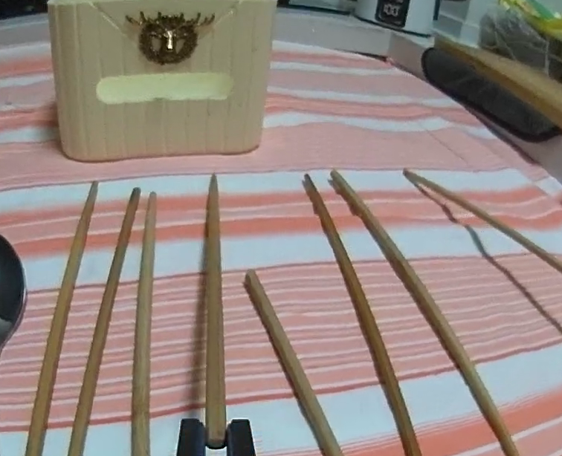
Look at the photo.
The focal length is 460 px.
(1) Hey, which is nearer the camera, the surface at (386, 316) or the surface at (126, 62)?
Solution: The surface at (386, 316)
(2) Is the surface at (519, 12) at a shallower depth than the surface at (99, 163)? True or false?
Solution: False
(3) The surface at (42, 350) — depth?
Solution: 0.178 m
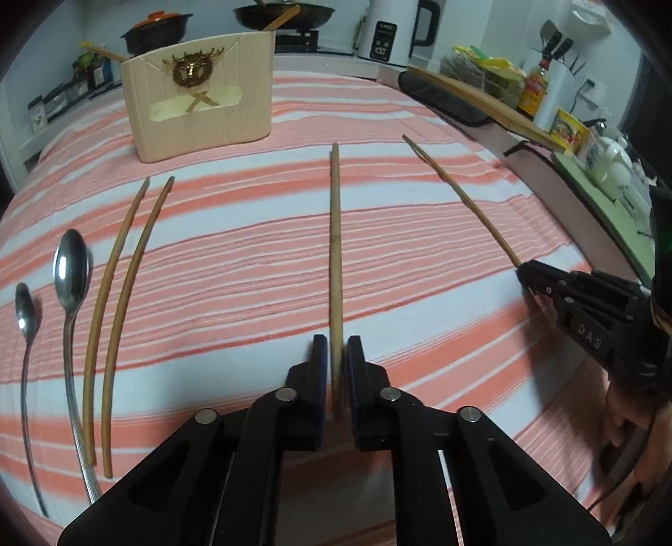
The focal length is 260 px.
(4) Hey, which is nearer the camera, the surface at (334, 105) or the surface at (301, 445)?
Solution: The surface at (301, 445)
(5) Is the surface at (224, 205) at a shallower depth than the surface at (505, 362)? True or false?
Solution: False
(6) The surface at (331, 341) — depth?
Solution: 0.127 m
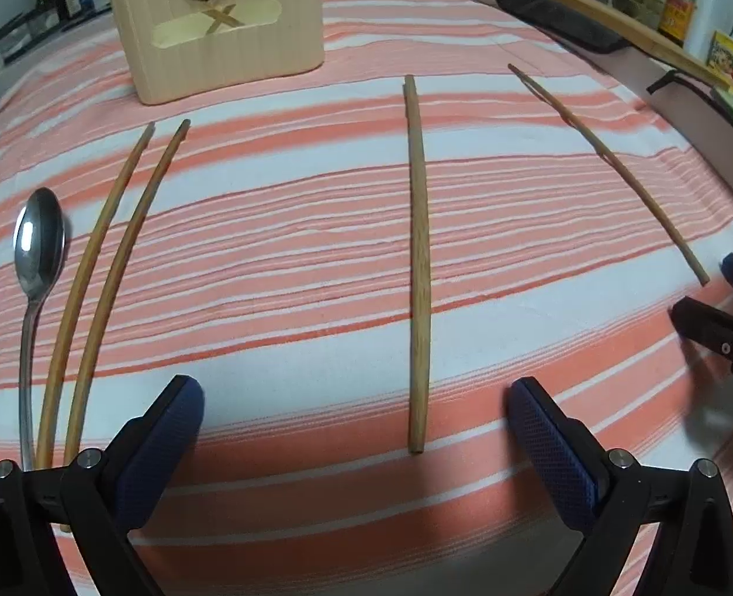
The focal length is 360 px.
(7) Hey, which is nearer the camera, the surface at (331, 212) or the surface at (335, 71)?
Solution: The surface at (331, 212)
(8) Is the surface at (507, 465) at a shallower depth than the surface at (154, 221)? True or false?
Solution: True
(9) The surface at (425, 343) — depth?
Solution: 0.120 m
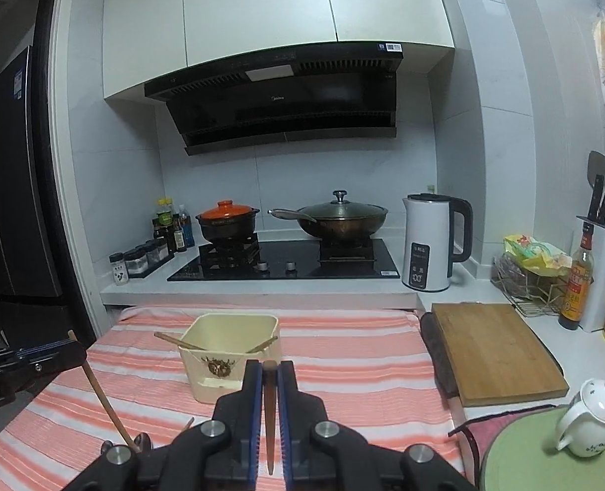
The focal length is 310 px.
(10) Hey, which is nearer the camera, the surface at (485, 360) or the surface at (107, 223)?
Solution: The surface at (485, 360)
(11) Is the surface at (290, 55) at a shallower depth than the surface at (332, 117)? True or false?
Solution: True
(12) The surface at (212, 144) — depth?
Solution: 1.206 m
